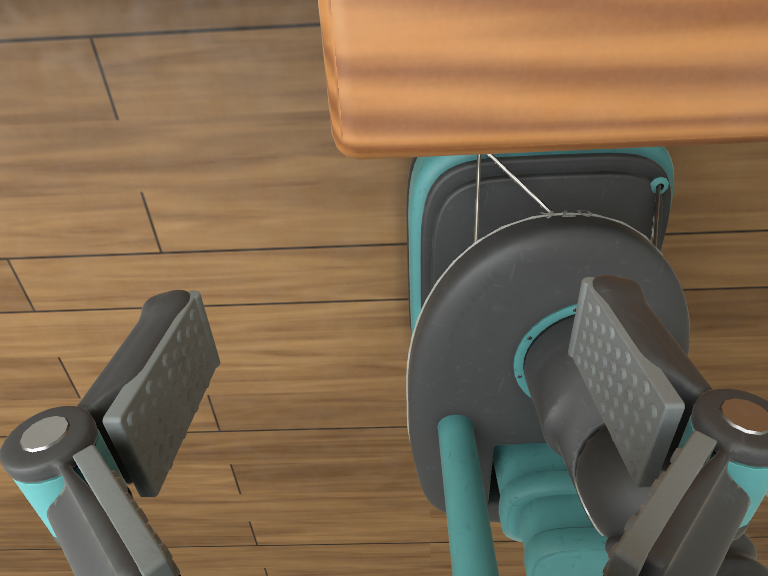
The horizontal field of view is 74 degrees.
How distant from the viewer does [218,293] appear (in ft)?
3.490

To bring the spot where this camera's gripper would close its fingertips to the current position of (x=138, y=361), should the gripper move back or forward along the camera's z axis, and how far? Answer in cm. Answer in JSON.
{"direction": "back", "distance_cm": 2.9}

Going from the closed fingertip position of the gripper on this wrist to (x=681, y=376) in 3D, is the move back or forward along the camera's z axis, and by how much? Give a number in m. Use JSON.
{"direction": "back", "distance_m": 0.040}

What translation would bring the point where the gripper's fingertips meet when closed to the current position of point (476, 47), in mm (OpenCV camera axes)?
(28, -86, 28)

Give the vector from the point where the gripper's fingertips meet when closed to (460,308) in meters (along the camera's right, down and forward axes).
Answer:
(0.089, 0.016, 0.466)

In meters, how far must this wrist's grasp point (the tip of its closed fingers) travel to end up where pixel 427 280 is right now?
0.716

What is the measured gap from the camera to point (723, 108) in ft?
0.571

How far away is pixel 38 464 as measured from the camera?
86 millimetres

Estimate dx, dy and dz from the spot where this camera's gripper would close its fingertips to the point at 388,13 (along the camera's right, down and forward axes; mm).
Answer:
(0, -94, 23)

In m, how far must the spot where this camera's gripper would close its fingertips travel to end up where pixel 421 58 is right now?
0.089

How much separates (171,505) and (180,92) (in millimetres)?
1173

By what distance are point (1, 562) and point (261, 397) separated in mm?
1207

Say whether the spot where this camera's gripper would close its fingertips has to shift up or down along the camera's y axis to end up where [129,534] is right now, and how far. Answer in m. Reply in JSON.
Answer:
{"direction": "down", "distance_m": 0.028}

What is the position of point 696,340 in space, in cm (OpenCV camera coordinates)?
(68.7, 11.5, 112.0)

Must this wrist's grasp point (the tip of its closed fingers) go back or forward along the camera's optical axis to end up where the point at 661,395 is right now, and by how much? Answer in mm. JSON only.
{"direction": "back", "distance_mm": 43}

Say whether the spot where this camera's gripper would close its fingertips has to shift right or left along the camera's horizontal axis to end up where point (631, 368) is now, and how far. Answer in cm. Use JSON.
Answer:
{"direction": "right", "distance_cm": 4.9}

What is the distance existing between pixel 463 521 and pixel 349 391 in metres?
0.670

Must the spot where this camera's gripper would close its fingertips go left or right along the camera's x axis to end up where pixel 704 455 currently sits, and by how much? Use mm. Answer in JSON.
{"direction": "right", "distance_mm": 50}

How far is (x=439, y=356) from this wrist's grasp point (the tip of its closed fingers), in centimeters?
51.6

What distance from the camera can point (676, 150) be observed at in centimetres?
88.9
